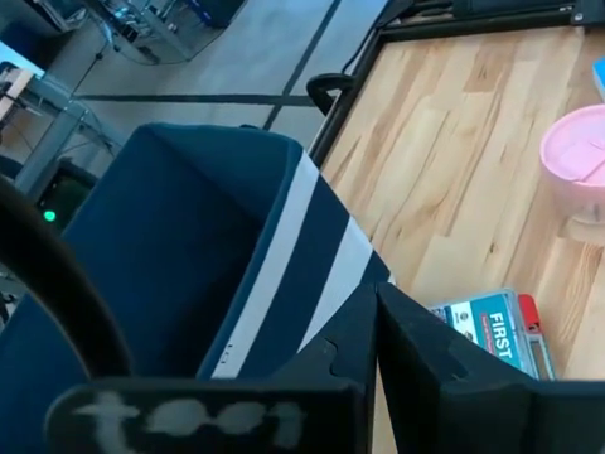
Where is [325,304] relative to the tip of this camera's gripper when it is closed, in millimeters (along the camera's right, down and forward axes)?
(0, 44, 232)

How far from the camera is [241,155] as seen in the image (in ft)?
1.242

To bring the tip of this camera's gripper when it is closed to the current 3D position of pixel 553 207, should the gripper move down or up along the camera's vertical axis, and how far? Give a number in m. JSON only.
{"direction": "up", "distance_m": 0.041}

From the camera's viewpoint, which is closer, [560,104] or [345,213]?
[345,213]

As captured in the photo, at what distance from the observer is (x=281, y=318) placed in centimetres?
29.3

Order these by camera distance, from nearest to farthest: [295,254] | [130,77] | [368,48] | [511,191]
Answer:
1. [295,254]
2. [511,191]
3. [368,48]
4. [130,77]

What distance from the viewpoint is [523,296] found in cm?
35.9

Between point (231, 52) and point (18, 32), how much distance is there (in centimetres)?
319.3

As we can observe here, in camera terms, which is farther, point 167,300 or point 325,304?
point 167,300

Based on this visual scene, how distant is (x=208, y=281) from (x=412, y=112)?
14.78 inches

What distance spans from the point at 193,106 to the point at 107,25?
1.365m

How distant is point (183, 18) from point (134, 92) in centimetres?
76.7

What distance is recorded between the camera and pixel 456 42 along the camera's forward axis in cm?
60.8

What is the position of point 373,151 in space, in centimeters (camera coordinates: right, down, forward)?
(10.7, -11.2, 60.4)

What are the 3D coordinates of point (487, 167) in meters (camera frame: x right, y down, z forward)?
(0.228, -0.074, 0.484)

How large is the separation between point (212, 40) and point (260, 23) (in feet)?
1.688

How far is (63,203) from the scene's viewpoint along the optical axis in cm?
264.3

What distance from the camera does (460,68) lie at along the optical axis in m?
0.580

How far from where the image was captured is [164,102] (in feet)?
10.455

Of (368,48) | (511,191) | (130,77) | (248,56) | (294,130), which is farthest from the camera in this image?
(130,77)

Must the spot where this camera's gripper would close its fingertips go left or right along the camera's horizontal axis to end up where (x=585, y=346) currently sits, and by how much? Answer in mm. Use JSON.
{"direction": "right", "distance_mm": 237}

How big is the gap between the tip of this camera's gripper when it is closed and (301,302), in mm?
207

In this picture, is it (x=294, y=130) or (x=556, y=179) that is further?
(x=294, y=130)

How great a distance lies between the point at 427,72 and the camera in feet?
2.016

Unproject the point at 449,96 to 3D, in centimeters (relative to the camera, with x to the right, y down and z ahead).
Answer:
(21.1, -18.7, 56.9)

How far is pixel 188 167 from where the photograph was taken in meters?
0.483

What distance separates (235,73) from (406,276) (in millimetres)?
2573
